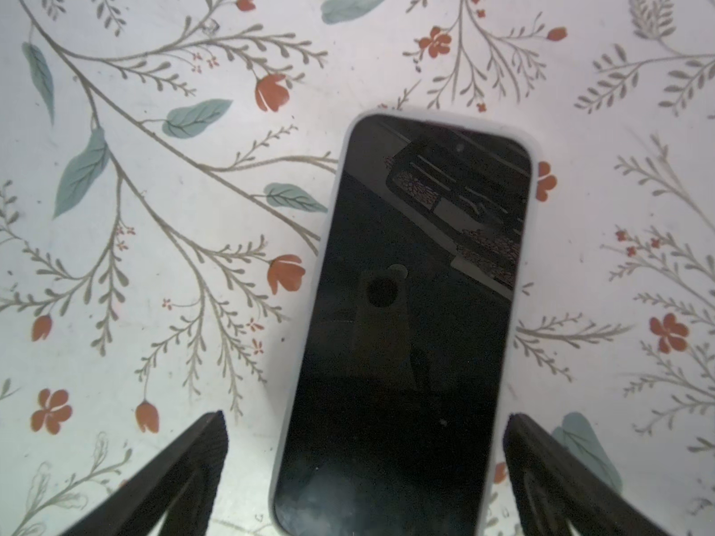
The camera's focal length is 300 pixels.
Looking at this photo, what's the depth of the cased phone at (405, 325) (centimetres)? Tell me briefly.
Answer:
Roughly 11 cm from the viewpoint.
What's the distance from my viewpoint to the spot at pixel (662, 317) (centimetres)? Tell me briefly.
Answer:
Approximately 11 cm.
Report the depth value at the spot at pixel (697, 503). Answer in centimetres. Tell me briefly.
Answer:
Somewhere near 11 cm.
